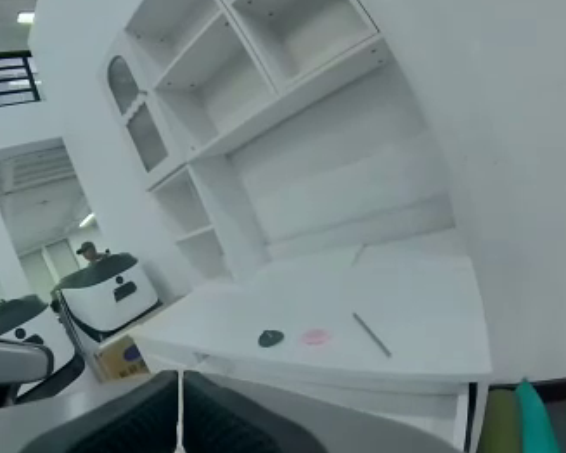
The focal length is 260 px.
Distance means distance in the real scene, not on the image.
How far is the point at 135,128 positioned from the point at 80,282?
37.10 inches

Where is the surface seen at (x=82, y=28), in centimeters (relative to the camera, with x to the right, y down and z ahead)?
(-122.6, -144.8, 119.8)

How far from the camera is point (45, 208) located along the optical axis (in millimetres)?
2938

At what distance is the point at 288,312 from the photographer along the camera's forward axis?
0.65 metres

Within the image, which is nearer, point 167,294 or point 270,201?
point 270,201

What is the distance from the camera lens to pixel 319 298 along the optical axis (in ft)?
2.21

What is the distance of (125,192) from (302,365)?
5.320 feet

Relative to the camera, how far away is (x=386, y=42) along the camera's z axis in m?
0.54

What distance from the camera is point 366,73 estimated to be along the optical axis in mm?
774

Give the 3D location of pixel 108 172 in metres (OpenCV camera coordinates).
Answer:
(-1.223, -0.426, 1.570)

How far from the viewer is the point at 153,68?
0.87 metres

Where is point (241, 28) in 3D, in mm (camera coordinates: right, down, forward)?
(-74, -554, 645)

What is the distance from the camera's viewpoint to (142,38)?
864mm

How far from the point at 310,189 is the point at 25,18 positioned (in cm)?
395.5

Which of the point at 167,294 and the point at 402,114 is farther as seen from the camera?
the point at 167,294

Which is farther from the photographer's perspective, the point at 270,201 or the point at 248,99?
the point at 270,201

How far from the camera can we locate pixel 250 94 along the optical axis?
37.69 inches

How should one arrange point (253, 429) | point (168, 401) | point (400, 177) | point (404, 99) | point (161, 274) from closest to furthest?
point (253, 429)
point (168, 401)
point (404, 99)
point (400, 177)
point (161, 274)

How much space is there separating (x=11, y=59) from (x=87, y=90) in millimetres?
1764

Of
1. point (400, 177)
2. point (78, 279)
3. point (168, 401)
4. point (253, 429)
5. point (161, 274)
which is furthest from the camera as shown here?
point (161, 274)

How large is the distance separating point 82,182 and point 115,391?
248.7cm

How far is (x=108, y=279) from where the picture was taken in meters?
1.23

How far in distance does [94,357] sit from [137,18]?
154.1 cm
